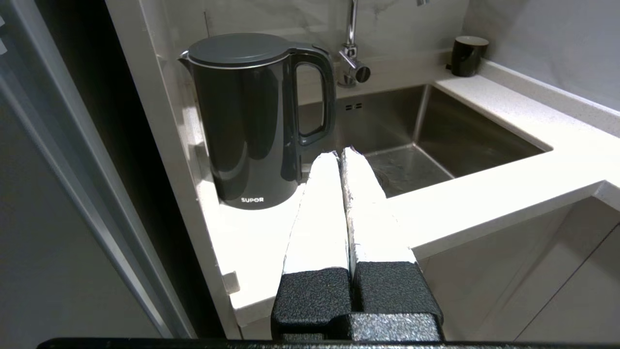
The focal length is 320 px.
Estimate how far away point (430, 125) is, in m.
0.92
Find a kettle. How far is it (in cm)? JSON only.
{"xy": [247, 121], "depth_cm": 36.8}
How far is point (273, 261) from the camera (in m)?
0.41
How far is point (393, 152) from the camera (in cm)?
97.3
